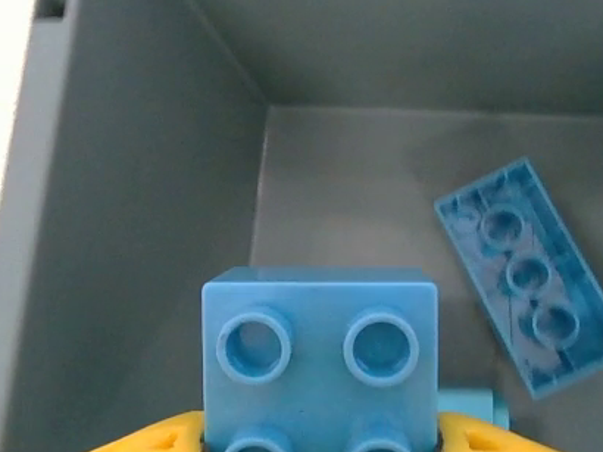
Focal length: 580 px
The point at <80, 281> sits 119mm from the camera.
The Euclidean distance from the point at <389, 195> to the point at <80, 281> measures 115mm.
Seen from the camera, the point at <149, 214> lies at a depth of 144mm.
